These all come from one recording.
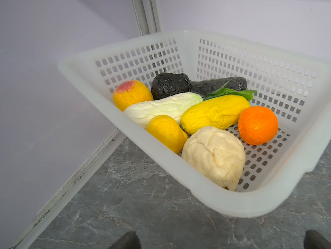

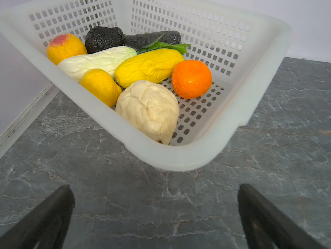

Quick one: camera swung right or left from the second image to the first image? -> left
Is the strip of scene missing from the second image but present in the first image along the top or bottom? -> top
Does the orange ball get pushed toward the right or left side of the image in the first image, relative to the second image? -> right
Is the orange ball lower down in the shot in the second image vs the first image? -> no
